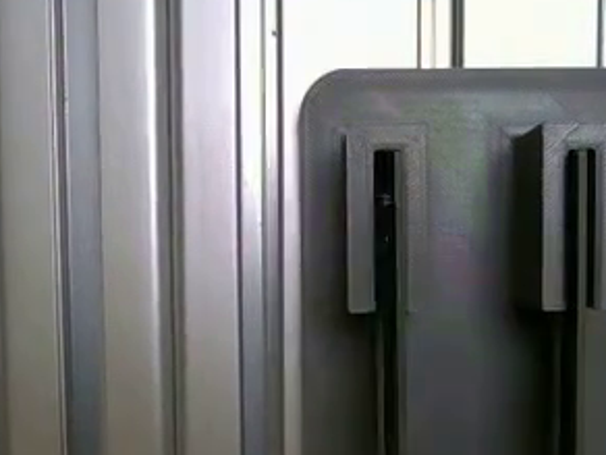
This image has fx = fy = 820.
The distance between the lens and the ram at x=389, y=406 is 166 millimeters.
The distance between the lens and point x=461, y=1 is 184 millimeters.
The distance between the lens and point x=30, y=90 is 187 millimeters.
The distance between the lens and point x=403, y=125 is 174 millimeters.
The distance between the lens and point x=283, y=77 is 184 millimeters.
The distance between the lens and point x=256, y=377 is 183 millimeters.
